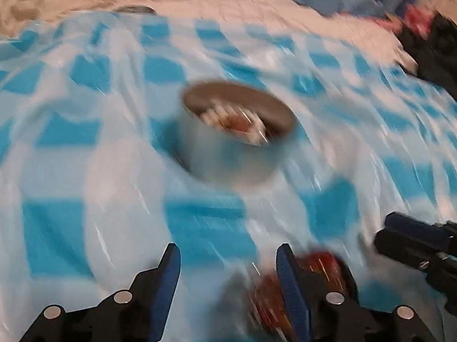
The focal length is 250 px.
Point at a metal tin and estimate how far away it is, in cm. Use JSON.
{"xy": [218, 157], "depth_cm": 17.8}
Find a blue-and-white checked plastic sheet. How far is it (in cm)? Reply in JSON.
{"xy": [47, 188], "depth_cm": 13.8}
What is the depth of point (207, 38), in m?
0.418
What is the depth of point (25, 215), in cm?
12.9
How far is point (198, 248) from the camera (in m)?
0.158
